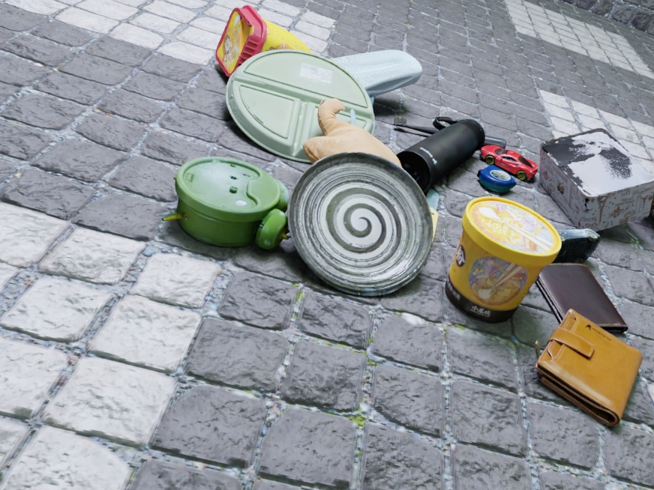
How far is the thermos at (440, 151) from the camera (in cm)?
109.7
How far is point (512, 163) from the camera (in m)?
1.192
